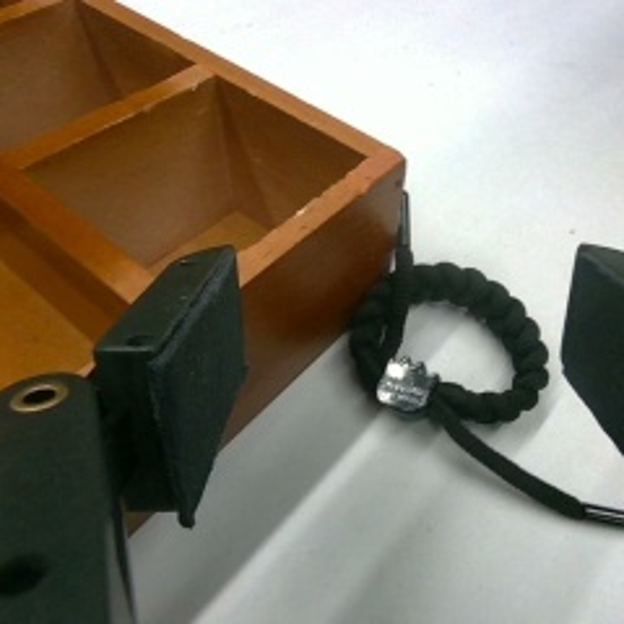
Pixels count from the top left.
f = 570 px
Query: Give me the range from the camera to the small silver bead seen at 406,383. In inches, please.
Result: I'd estimate 5.5 in.
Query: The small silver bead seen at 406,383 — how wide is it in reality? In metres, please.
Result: Best guess: 0.012 m.
